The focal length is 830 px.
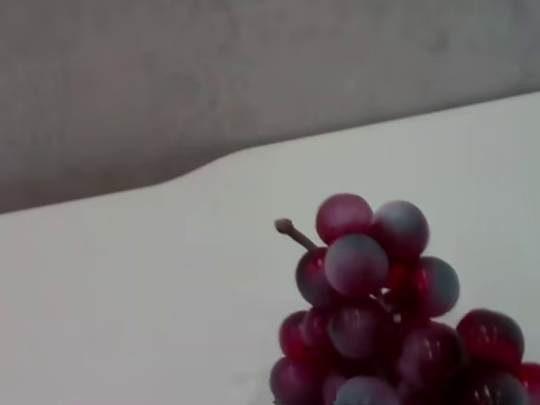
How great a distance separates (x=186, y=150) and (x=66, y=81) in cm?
7.8

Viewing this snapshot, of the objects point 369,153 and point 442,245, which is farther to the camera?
point 369,153

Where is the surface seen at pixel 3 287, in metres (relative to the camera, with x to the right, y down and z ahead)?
(-0.137, 0.043, 0.428)

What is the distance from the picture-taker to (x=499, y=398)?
0.226 metres

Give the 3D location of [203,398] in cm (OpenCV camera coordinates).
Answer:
(-2.6, 7.7, 32.7)

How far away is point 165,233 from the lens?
43.4cm

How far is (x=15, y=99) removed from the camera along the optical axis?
47.8cm

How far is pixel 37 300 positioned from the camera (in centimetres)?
41.0

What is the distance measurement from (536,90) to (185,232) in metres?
0.207

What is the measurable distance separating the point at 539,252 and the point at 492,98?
13.2cm

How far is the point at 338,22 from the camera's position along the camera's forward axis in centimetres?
44.6

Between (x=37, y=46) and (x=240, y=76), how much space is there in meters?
0.113

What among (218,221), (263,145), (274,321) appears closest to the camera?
(274,321)

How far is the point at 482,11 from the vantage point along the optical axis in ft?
1.443

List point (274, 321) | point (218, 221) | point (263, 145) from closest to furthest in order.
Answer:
point (274, 321) < point (218, 221) < point (263, 145)

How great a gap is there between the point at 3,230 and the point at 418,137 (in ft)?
0.783

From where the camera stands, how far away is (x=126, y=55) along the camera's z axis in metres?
0.461

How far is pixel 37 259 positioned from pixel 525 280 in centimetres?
24.7

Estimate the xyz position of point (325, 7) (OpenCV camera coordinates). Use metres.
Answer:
(0.029, -0.103, 0.442)

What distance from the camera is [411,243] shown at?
0.251 metres

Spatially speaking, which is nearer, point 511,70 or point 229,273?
point 229,273

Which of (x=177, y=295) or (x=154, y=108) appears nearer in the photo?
(x=177, y=295)

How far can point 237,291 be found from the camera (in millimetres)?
382
